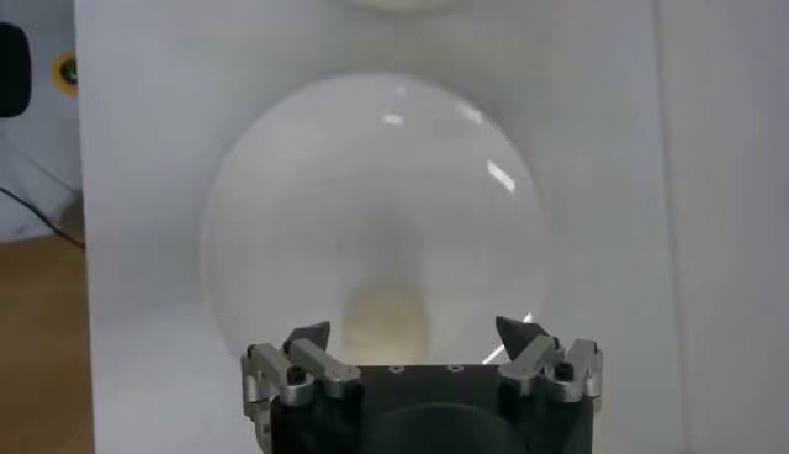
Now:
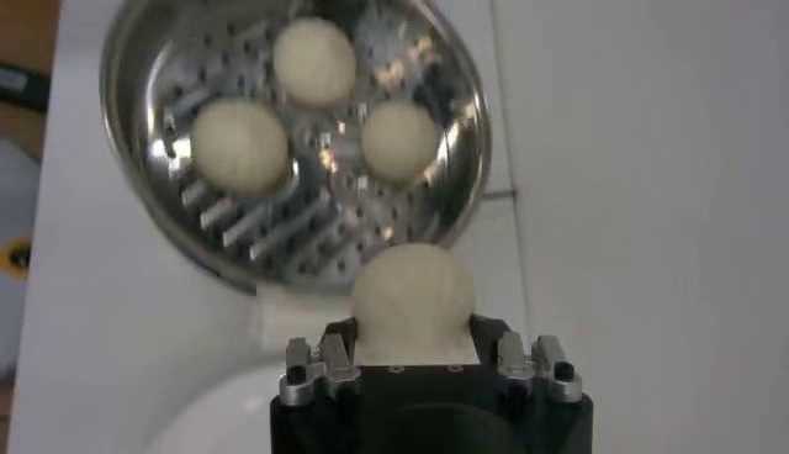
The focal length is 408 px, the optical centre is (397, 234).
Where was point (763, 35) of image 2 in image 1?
out of view
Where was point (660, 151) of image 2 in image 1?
out of view
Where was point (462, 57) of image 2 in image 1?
out of view
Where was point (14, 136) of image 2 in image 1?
out of view
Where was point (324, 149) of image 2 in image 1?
out of view
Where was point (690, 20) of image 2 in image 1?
out of view
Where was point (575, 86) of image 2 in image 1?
out of view
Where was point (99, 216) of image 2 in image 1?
out of view
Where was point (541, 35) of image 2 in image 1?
out of view
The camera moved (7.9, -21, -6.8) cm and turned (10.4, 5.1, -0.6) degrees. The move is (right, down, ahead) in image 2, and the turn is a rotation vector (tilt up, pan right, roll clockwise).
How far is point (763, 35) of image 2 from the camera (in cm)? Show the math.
Same point in image 1: out of view, so can't triangulate
Depth ≈ 35.4 cm
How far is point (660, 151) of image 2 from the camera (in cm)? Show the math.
Same point in image 1: out of view, so can't triangulate
Depth ≈ 43.4 cm
